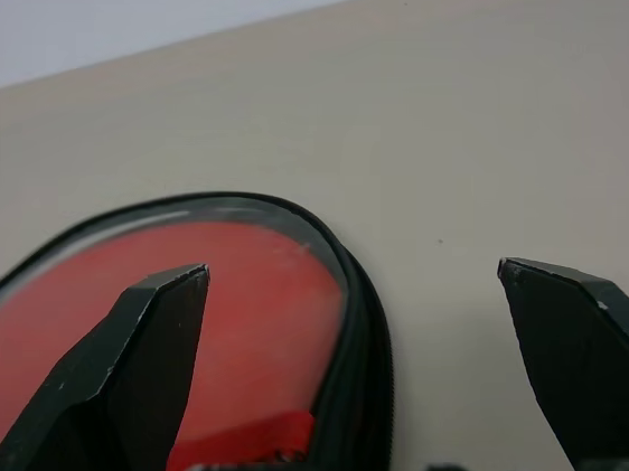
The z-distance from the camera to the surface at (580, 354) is 3.0 inches.
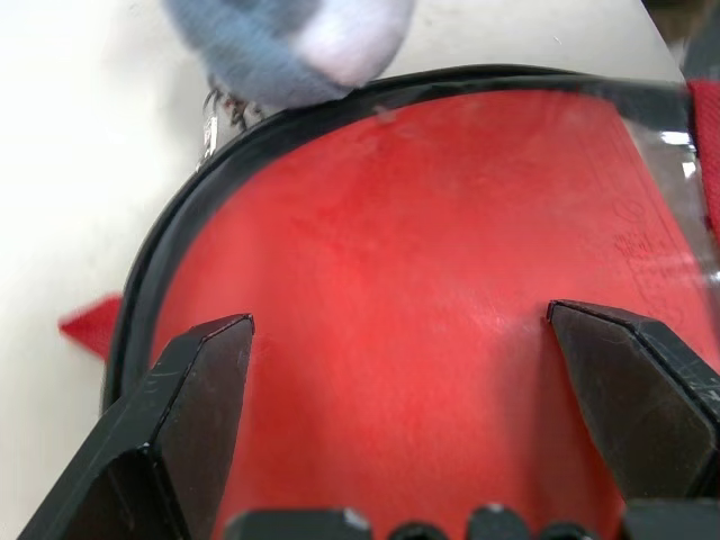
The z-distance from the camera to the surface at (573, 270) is 4.4 inches.
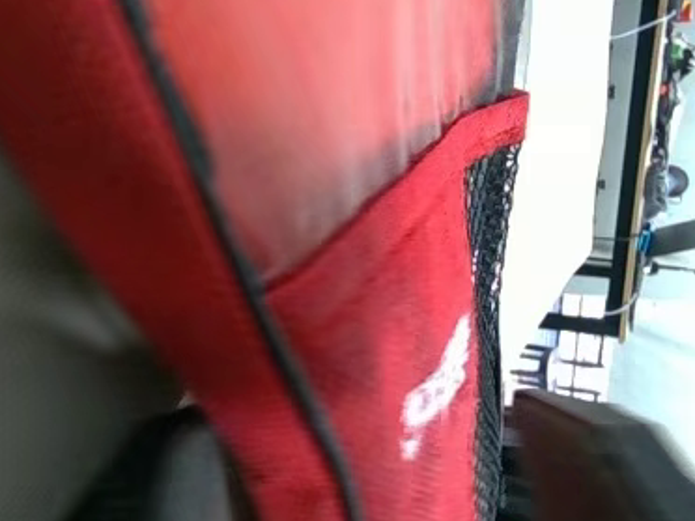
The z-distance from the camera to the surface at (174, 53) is 3.2 inches.
